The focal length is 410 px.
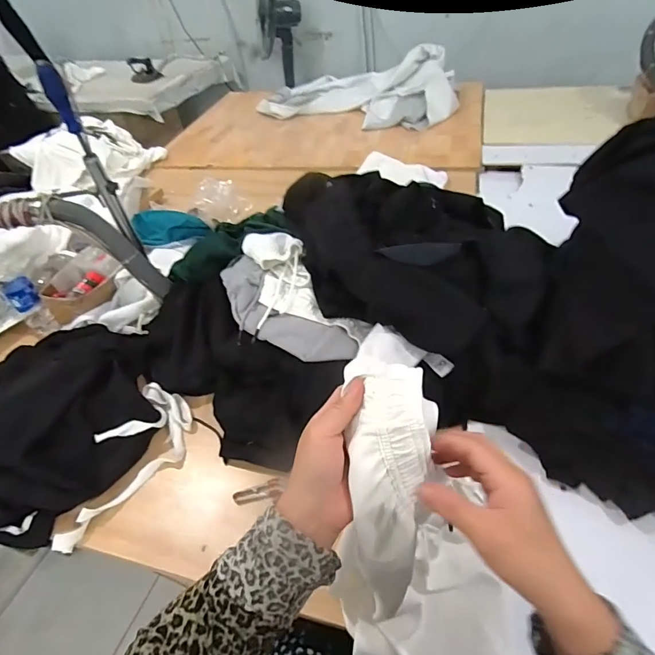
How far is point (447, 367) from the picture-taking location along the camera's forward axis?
656mm

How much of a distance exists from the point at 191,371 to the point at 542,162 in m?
1.135

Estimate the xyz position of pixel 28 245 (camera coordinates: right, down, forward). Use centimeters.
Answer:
(-70.8, -19.4, 98.0)

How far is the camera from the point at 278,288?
2.391 feet

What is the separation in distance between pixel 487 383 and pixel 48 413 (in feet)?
2.279

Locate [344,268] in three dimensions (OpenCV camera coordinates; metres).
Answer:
(0.027, -0.094, 0.652)

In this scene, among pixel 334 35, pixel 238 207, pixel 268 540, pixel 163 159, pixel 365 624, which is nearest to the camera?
pixel 268 540

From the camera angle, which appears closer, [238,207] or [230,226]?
[230,226]

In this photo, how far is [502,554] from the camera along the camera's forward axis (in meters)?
0.280

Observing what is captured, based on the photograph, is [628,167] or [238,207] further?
[238,207]

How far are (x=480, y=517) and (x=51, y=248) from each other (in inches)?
45.32

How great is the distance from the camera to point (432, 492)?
0.967 feet

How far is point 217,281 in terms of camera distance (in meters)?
0.790

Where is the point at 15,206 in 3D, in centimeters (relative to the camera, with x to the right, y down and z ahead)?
(-53.4, -20.8, 70.8)

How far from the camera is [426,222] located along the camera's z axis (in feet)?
2.314

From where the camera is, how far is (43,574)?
121.3 cm

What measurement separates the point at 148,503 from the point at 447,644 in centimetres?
45.9

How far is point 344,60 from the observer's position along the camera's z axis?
2.342 meters

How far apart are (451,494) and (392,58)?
101.66 inches

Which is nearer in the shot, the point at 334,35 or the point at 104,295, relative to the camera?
the point at 104,295

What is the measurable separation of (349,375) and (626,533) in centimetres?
47.0

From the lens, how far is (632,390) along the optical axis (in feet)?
1.630

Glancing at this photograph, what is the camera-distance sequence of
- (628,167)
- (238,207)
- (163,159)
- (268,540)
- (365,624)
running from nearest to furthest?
(268,540)
(365,624)
(628,167)
(238,207)
(163,159)
